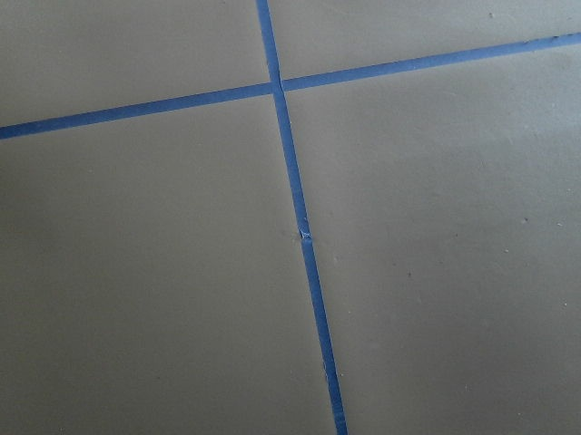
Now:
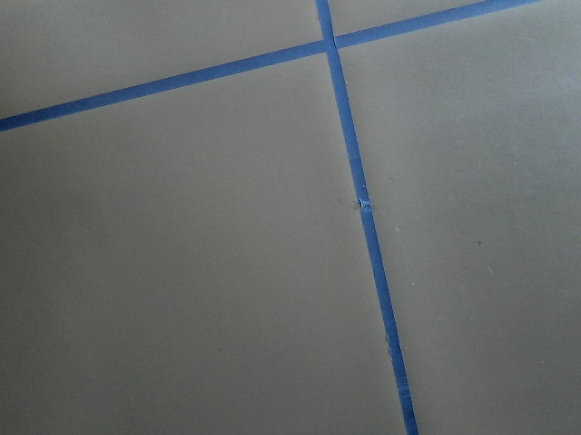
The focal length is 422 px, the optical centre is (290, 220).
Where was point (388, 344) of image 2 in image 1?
[324, 371]
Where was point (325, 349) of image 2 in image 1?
[264, 376]
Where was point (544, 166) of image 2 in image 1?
[465, 206]
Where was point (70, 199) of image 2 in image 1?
[9, 222]
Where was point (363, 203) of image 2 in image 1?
[304, 235]
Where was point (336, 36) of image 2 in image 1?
[282, 80]
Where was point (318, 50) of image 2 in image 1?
[265, 91]
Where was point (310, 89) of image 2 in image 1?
[257, 126]
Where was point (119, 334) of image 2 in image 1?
[53, 363]
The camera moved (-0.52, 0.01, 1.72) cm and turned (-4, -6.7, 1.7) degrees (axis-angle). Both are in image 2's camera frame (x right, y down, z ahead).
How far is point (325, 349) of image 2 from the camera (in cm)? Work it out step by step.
In image 1: (264, 376)
Lens distortion: small
With the camera's turn undone = (264, 376) rotated by (4, 6.7, -1.7) degrees = (318, 343)
Shift in x = 318 - 325 = -7 px, too small to triangulate
Estimated depth ≈ 36.7 cm
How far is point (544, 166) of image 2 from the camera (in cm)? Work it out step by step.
In image 1: (465, 206)
Lens distortion: small
With the camera's turn undone = (465, 206) rotated by (4, 6.7, -1.7) degrees = (526, 168)
Shift in x = 526 - 544 = -18 px
Pixels from centre = 526 - 290 = 236 px
Depth = (focal length * move right - pixels from centre * move ahead) / shift = (422 * (-0.52) - 236 * 1.72) / (-18) = (-219.44 - 405.92) / (-18) = -625.36 / (-18) = 34.7 cm
